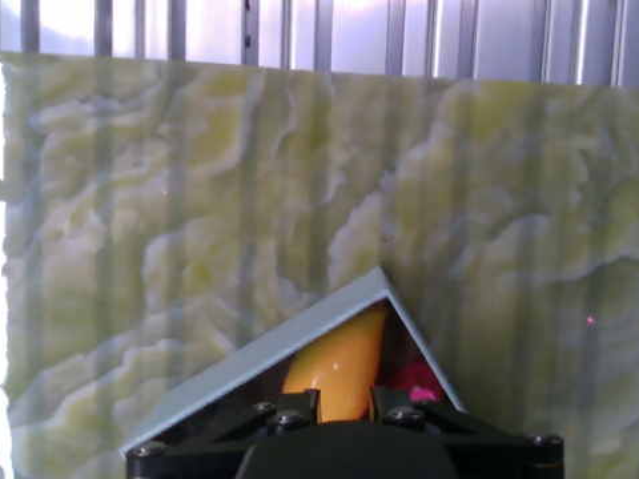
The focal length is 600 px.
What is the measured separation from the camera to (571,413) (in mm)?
341

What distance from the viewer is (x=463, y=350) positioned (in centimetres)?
34.0

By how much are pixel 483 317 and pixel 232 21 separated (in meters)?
0.214

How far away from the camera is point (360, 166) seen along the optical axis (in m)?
0.331

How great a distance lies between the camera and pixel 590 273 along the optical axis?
1.086ft

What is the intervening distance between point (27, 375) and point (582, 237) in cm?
32.2

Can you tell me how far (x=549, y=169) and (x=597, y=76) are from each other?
57 mm

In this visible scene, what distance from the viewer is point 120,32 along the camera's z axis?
1.087 ft

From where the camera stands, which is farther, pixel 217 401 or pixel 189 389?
pixel 217 401

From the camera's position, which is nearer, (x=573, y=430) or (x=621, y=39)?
(x=621, y=39)

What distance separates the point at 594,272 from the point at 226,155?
21.5 centimetres

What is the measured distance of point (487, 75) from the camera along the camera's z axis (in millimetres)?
324

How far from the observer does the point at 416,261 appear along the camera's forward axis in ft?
1.100

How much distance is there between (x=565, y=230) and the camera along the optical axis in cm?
32.9

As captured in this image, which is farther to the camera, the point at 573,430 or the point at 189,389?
the point at 573,430

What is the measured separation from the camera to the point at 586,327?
1.098 ft

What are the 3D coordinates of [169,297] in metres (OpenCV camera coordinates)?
(-0.084, 0.032, 0.344)

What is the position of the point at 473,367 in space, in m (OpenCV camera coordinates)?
(0.088, 0.074, 0.341)

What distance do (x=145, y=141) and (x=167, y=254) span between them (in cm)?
6.3

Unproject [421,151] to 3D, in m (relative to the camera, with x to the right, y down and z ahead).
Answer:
(0.056, -0.049, 0.328)

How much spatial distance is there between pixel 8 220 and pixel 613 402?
35.5cm
